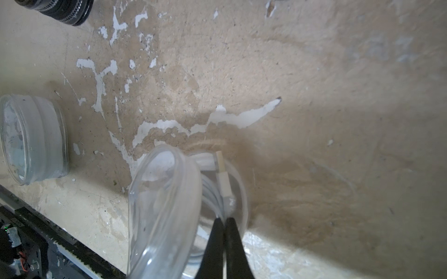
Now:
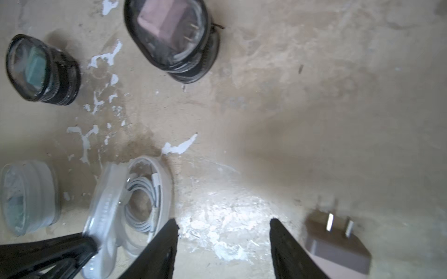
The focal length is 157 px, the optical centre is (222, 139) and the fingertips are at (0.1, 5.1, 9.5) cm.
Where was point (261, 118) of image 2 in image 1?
[440, 90]
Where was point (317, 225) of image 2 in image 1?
out of view
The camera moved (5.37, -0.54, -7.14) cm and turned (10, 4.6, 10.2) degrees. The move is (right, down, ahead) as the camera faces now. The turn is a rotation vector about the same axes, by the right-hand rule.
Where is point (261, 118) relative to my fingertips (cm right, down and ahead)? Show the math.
In image 1: (440, 90)
Lens distortion: small
Without the rotation = (440, 90) rotated by (-10, -4.6, -10.2) degrees = (389, 91)
Parallax in x = 389 - 261 = 128 px
Pixels from centre = 389 - 222 = 167 px
Depth = (focal length * move right - pixels from centre * move ahead) / parallax = (157 * 5.37 - 167 * (-7.14)) / 128 = (843.09 - (-1192.38)) / 128 = 2035.47 / 128 = 15.9 cm
Right of the camera = (x - centre x) * depth / focal length = (261 - 222) * 15.9 / 157 = 3.9 cm
Down from the camera = (y - centre y) * depth / focal length = (118 - 139) * 15.9 / 157 = -2.1 cm
From the fingertips = (right, down, depth) - fingertips = (3.9, -2.1, 15.9) - (0.1, 5.1, 9.5) = (3.8, -7.2, 6.4) cm
Between the fingers? no
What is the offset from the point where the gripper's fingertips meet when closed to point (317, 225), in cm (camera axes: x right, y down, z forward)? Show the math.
In image 1: out of view, so can't triangulate
Depth by eye: about 13.5 cm
Right of the camera: about 8.2 cm
Down from the camera: about 7.0 cm
From the fingertips = (right, down, depth) - fingertips = (8.2, 7.0, 13.5) - (0.1, 5.1, 9.5) = (8.1, 1.9, 4.0) cm
Between the fingers? no
